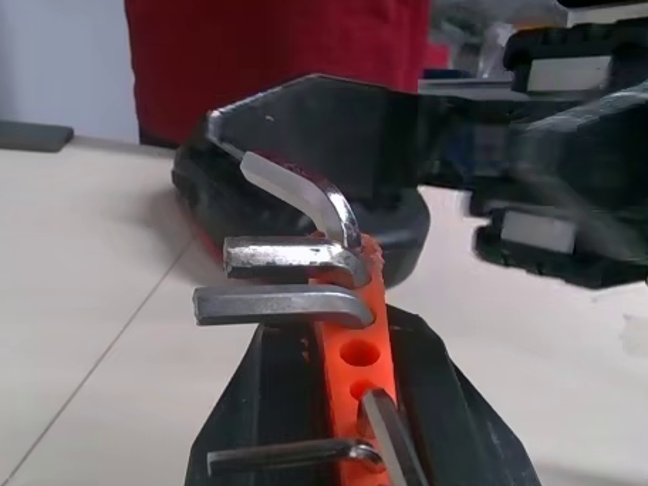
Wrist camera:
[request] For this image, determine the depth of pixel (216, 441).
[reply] Looks like 6.3 centimeters.
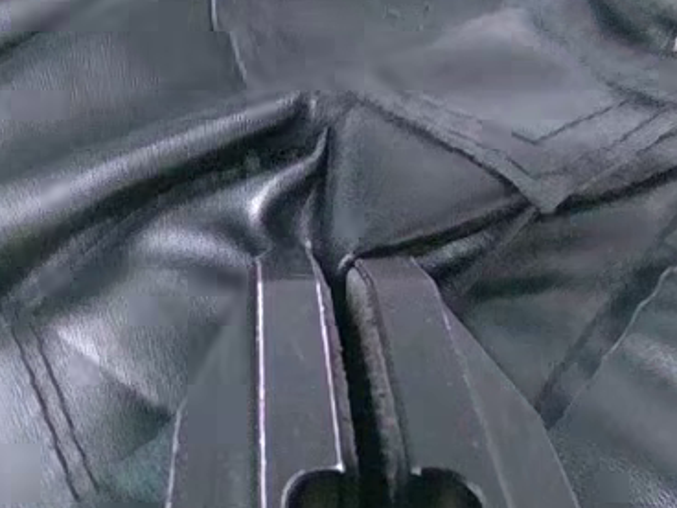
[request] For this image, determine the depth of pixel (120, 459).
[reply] Looks like 9.4 centimeters.
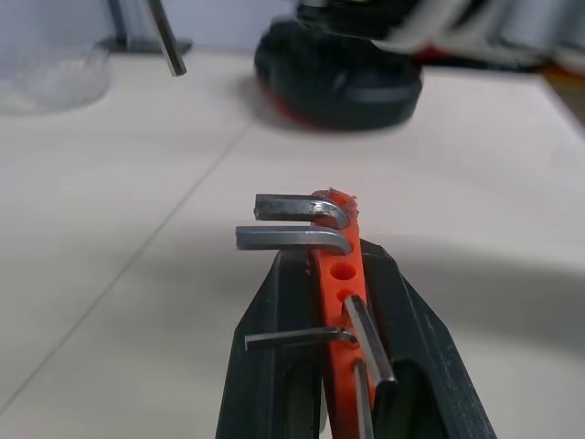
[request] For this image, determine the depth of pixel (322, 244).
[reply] Looks like 6.9 centimeters.
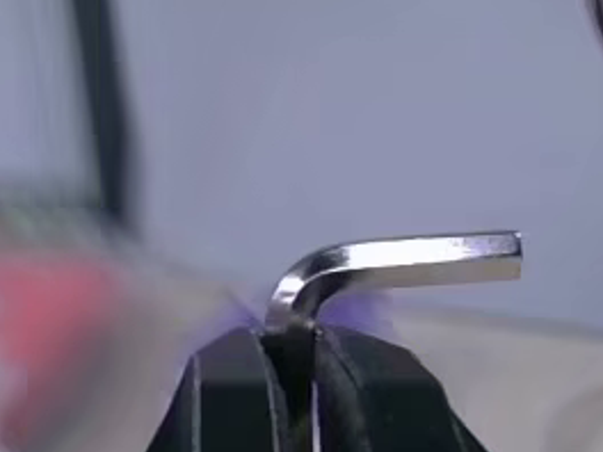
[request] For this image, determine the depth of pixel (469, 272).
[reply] Looks like 10.4 centimeters.
